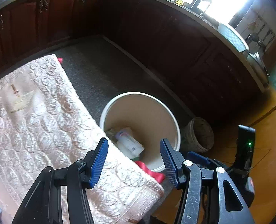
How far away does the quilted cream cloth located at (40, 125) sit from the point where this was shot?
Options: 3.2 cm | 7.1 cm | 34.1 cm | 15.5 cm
15.5 cm
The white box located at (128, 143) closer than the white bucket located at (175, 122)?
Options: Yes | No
No
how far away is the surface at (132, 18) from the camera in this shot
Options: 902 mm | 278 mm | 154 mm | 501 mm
902 mm
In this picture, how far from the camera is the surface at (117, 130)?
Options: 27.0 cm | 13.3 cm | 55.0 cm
55.0 cm
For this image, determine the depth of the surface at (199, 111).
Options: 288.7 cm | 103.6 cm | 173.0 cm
103.6 cm
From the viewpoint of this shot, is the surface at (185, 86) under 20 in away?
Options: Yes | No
No
